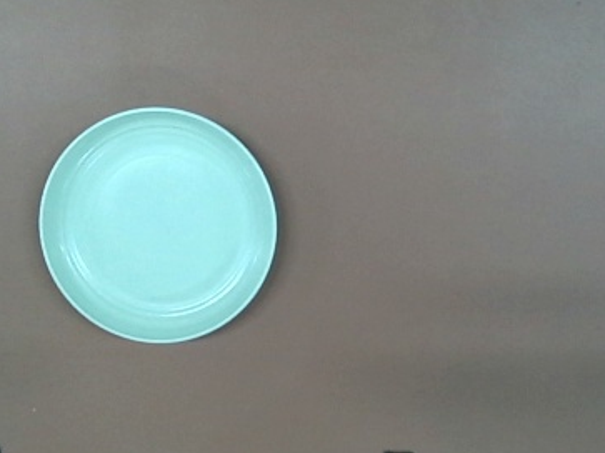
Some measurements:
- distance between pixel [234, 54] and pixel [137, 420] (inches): 13.3
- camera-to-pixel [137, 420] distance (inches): 22.7
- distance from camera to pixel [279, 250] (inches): 22.1
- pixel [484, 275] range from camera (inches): 22.7
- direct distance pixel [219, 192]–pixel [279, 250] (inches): 2.9
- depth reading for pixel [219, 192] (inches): 21.5
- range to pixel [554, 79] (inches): 21.9
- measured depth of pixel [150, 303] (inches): 21.8
